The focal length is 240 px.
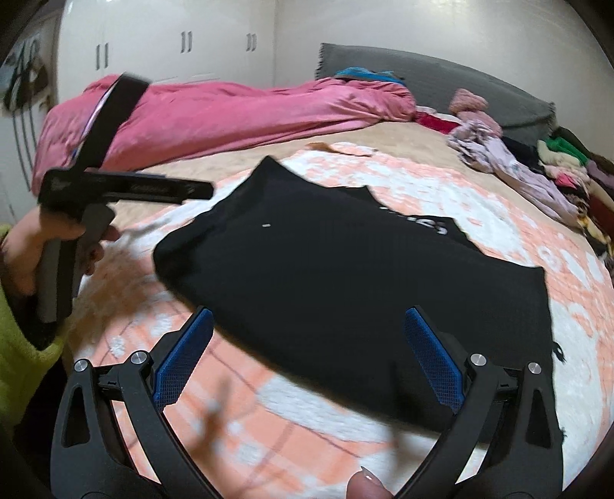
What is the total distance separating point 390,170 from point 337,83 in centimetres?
119.4

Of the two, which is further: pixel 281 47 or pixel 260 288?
pixel 281 47

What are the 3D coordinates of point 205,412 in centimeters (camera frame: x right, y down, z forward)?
(-6.5, 10.8, 11.5)

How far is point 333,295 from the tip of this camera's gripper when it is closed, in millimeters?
55

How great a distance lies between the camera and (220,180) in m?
0.382

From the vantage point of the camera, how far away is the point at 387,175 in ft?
1.484

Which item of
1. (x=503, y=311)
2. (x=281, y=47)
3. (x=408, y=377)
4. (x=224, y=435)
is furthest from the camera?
(x=281, y=47)

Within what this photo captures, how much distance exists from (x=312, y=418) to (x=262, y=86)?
2.963m

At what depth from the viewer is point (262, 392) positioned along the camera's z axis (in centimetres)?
13.1

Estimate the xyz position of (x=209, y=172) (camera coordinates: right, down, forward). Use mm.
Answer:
(-188, -139, 416)

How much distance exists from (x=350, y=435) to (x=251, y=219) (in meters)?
0.213

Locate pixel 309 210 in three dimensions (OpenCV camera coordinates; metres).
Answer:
(0.003, -0.037, 0.251)

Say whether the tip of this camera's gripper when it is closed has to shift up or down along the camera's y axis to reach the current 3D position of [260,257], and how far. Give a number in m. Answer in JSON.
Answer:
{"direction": "up", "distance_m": 0.025}

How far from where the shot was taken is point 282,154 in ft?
1.725

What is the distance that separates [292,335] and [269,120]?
2.007ft

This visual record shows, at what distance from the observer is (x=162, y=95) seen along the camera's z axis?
523 millimetres

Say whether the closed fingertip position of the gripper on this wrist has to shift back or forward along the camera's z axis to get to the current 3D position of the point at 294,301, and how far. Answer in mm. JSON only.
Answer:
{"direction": "forward", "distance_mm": 51}

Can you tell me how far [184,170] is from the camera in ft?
1.441

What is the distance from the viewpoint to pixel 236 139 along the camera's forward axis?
0.563m

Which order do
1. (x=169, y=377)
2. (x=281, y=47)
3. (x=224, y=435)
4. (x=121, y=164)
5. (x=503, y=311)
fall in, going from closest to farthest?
(x=169, y=377) → (x=224, y=435) → (x=503, y=311) → (x=121, y=164) → (x=281, y=47)

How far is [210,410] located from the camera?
11.7 cm

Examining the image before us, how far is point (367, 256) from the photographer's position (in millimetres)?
212

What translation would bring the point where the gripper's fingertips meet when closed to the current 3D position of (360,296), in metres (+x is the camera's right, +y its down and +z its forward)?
(0.040, 0.003, 0.048)

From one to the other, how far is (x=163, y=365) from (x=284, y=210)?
206 mm

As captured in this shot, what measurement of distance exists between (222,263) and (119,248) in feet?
0.520

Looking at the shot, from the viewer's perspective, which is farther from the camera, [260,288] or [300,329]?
[260,288]

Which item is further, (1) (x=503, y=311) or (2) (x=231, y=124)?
(2) (x=231, y=124)
